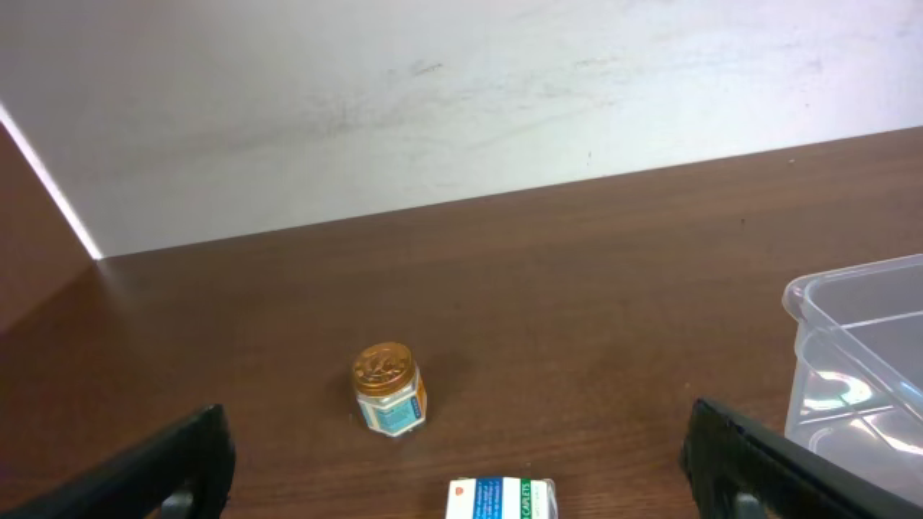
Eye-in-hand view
Find the gripper displacement, left-right and up-down in the camera view, that aligns it with the white-and-blue Panadol box at (485, 498). [centimetres] Round it.
=> right 1 centimetre / down 13 centimetres
How much space is there between your fingertips and the gold lid at (382, 366)? [centimetres] Round it.
=> 20 centimetres
If the hand keeps moving straight where it points, how far until the fingertips are level with the white-and-blue Panadol box at (485, 498)? [centimetres] Round it.
=> 8 centimetres
